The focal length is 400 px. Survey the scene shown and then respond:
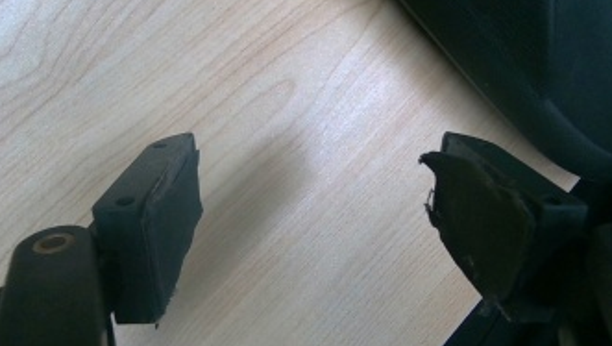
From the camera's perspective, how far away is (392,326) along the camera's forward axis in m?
0.17

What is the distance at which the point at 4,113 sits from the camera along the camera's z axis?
0.385 feet

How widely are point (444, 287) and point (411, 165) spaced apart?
0.06 m

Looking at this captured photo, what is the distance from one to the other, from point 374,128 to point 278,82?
0.136ft

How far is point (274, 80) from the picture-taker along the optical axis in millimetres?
142

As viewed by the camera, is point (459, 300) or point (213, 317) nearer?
point (213, 317)

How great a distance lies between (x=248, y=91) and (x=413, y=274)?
0.326ft

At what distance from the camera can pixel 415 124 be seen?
6.36 inches

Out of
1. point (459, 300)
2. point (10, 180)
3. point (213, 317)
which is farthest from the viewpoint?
point (459, 300)

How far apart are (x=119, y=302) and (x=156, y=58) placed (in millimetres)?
84

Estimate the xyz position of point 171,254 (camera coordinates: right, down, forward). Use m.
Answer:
(-0.028, 0.017, 0.082)

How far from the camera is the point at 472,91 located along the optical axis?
16.9 centimetres

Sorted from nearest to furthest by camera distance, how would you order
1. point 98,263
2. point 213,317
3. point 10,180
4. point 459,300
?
point 98,263
point 10,180
point 213,317
point 459,300

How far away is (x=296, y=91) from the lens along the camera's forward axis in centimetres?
14.5

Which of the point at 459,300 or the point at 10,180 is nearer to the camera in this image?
the point at 10,180

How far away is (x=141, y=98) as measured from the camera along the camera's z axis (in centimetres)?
12.9

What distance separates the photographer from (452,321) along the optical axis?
17.6 centimetres

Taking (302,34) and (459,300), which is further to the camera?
(459,300)

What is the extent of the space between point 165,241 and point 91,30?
0.08 meters

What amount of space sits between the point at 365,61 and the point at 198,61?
6.1 cm

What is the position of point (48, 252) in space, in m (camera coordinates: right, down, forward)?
(-0.044, 0.014, 0.067)

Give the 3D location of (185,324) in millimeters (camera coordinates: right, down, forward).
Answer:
(-43, 54, 140)

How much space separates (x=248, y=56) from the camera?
13.9 centimetres
